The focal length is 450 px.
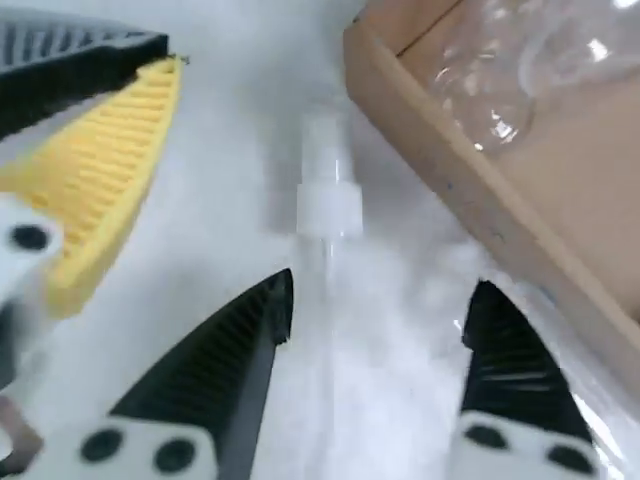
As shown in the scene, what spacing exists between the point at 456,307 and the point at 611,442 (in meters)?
0.073

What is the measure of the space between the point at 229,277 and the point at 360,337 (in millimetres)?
53

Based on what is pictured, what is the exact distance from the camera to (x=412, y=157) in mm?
161

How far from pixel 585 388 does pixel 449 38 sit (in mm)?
137

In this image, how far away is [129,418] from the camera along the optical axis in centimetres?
8.0

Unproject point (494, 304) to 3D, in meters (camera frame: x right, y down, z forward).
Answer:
(0.043, 0.017, 0.118)

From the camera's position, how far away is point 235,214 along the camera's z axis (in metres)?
0.167

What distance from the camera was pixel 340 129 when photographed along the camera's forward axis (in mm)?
167

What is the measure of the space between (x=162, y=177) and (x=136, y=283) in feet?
0.134

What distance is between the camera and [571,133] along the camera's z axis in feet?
0.546

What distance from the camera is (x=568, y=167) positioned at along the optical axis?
0.166 m

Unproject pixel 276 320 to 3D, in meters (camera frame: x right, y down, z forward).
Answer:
(-0.015, 0.022, 0.125)

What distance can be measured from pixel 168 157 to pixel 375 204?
0.080 meters

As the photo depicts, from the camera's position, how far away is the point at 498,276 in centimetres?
16.7

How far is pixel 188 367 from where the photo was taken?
9.6cm

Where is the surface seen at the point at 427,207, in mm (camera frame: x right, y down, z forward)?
(37, -12, 169)

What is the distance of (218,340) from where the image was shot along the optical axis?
0.349 feet

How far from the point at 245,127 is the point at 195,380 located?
0.339 feet
